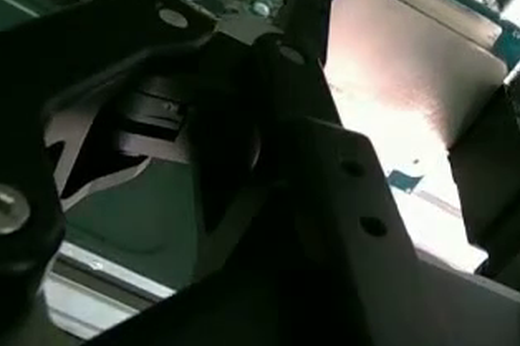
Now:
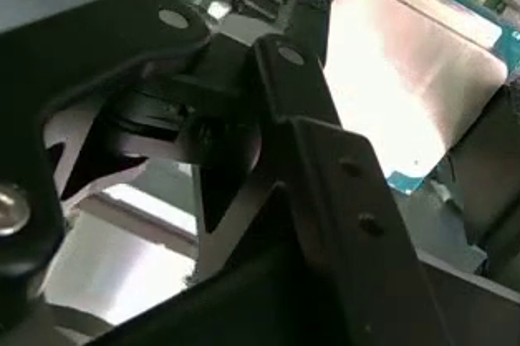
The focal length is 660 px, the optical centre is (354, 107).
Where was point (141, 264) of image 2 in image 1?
out of view
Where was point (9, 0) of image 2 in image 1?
out of view
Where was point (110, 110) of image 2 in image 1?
on the gripper
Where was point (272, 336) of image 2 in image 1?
on the gripper
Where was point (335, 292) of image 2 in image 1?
on the gripper
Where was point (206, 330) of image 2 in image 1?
on the gripper
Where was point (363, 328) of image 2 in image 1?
on the gripper
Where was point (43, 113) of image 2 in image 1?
on the gripper
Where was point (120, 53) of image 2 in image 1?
on the gripper
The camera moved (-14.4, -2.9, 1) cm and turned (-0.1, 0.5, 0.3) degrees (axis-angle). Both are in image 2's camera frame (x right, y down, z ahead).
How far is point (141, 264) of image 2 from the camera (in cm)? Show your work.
Match in image 1: out of view, so can't triangulate
Depth by eye ≈ 41.3 cm
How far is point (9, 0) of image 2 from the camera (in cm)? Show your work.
Match in image 1: out of view, so can't triangulate
Depth by eye ≈ 27.3 cm
